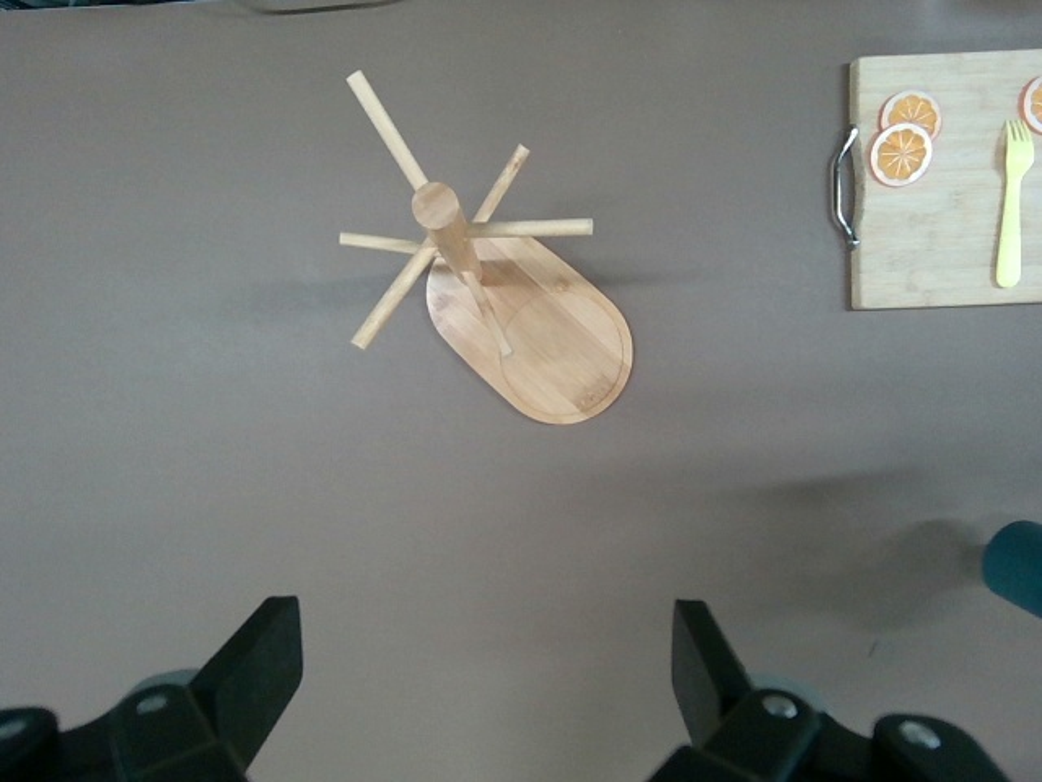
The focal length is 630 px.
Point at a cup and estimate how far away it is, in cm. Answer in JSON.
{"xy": [1018, 566], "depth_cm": 57.7}
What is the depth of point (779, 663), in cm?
65.2
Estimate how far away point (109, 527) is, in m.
0.622
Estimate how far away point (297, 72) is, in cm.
59.7
